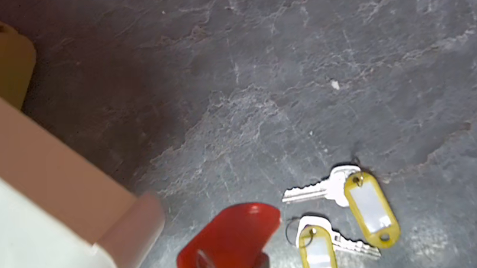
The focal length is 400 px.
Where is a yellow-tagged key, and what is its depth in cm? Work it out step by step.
Location: (371, 209)
Opposite edges: (352, 173), (389, 246)
Apparent span = sqrt((389 - 352)^2 + (246 - 173)^2) = 82 px
Real span ≈ 5.0 cm
Depth = focal length * real span / apparent span = 400 * 5.0 / 82 = 24.4 cm
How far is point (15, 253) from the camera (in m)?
0.223
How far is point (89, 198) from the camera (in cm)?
18.0
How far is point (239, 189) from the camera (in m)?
0.272
